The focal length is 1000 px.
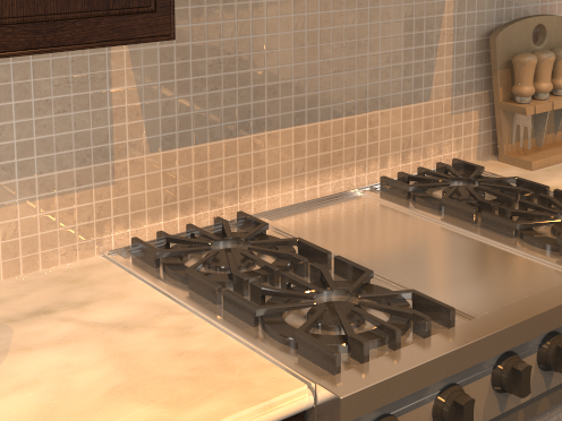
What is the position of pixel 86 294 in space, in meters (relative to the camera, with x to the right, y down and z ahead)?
(-0.31, 0.13, 1.71)

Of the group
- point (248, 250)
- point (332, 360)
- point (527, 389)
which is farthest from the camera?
point (248, 250)

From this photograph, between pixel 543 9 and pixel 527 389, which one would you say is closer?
pixel 527 389

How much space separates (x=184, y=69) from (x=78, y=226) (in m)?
0.33

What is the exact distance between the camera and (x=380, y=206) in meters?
2.09

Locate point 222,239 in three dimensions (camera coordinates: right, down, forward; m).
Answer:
(-0.11, 0.05, 1.90)

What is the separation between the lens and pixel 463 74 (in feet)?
7.57

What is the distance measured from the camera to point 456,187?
2097 millimetres

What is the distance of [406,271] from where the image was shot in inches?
69.3

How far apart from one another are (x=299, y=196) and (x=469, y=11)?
61cm

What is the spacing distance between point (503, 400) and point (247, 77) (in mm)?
776

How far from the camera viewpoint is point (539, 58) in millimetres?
2278

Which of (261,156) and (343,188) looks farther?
(343,188)

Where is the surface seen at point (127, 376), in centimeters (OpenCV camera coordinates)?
(-20, 22, 144)

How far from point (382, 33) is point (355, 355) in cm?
89

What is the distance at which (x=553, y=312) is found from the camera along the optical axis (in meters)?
1.59

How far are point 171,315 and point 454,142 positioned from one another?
977mm

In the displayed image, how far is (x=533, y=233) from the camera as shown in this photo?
6.17 feet

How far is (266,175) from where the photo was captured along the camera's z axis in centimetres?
204

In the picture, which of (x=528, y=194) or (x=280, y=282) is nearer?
(x=280, y=282)

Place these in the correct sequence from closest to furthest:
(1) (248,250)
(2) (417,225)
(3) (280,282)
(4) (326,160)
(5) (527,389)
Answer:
(5) (527,389)
(3) (280,282)
(1) (248,250)
(2) (417,225)
(4) (326,160)

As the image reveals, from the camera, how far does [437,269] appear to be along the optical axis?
176cm

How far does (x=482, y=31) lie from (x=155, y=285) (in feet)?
3.43
